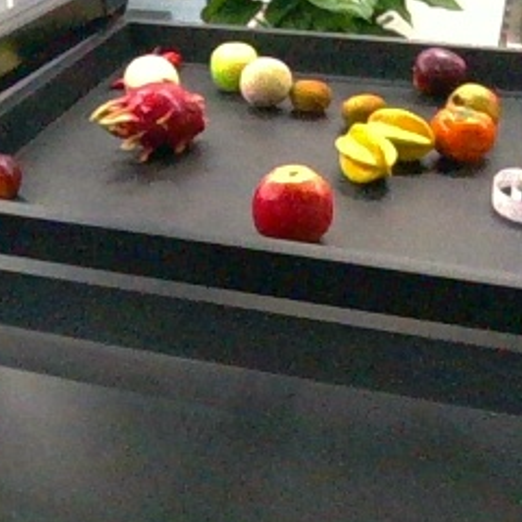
Input: Turned a quarter turn counterclockwise, would the red apple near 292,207 sit above the dragon fruit near 155,116 in the picture?
Output: Yes.
Input: Spin the picture half a turn in its own plane. Which side of the red apple is the dragon fruit near 155,116 on then, left or right?
Output: Right.
Input: Which of the dragon fruit near 155,116 or the red apple has the larger y coordinate if y increases upward in the image?
Output: The dragon fruit.
